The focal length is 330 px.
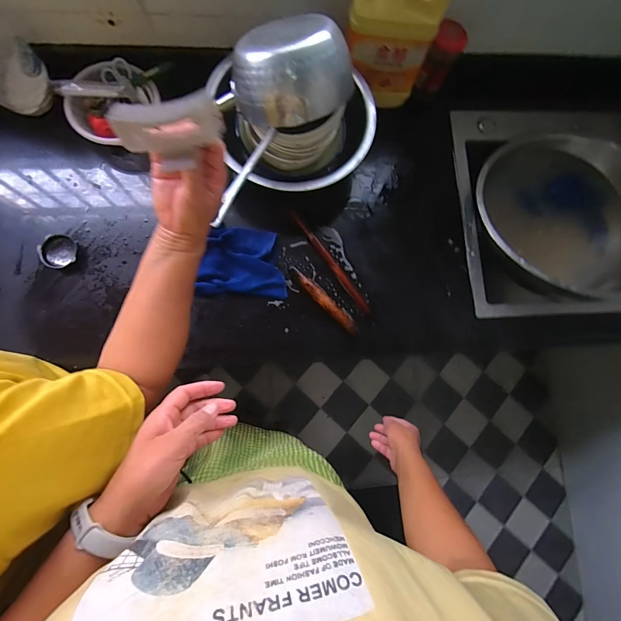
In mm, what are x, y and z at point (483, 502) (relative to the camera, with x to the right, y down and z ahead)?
(688, 764, 1317)

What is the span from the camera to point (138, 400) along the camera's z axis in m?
0.342

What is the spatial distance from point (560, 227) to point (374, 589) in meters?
0.787

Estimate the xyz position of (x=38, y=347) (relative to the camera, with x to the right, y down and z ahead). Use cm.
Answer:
(-48.0, 6.5, 58.3)

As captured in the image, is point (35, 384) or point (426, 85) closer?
point (35, 384)

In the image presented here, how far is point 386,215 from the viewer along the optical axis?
67.8cm

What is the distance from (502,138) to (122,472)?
2.887 feet

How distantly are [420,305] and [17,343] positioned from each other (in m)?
1.230

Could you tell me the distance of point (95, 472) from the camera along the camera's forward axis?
29.4cm

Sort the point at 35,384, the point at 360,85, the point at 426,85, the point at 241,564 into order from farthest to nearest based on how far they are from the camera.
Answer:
the point at 426,85 > the point at 360,85 > the point at 35,384 > the point at 241,564

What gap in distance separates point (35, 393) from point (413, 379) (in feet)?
4.338

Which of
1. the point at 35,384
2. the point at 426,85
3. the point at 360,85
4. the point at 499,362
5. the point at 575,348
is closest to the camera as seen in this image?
the point at 35,384

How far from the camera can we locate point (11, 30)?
0.530 m

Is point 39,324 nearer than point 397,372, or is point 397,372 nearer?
point 39,324

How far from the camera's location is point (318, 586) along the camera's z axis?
0.214 meters

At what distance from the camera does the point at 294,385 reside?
1.340 metres

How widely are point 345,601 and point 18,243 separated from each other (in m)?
0.724

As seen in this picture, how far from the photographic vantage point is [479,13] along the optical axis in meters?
0.700

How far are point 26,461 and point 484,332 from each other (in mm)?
1436

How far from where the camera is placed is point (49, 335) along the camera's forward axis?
0.583 m

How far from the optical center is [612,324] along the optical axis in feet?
3.461

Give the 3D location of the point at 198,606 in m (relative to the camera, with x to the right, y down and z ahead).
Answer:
(-0.068, 0.181, 0.202)

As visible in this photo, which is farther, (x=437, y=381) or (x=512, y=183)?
(x=437, y=381)
